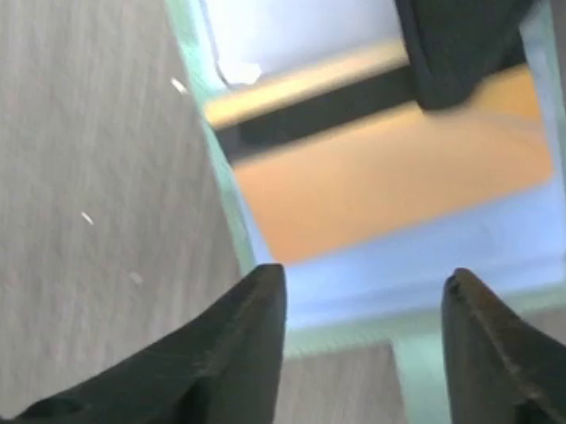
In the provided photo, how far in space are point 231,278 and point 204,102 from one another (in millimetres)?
55

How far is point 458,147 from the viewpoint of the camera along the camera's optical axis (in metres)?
0.19

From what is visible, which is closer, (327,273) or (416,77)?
(416,77)

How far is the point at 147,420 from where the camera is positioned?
7.1 centimetres

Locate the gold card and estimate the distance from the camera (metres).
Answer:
(407, 168), 0.191 metres

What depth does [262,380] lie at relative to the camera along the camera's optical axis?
0.382 feet

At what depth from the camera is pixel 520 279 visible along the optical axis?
203mm

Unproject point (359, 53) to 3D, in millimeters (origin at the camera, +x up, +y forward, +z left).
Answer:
(43, 184, -21)

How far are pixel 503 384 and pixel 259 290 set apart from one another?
57mm

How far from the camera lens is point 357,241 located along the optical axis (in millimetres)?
200

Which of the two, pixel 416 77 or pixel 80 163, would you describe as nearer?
pixel 416 77

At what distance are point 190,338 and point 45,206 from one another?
129 mm

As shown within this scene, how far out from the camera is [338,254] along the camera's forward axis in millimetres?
203

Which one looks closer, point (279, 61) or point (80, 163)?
point (279, 61)

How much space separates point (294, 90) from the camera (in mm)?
186

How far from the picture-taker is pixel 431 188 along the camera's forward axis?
7.61 inches

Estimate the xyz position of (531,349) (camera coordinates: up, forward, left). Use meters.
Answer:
(-0.019, 0.093, -0.035)

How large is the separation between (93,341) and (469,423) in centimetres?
15.5
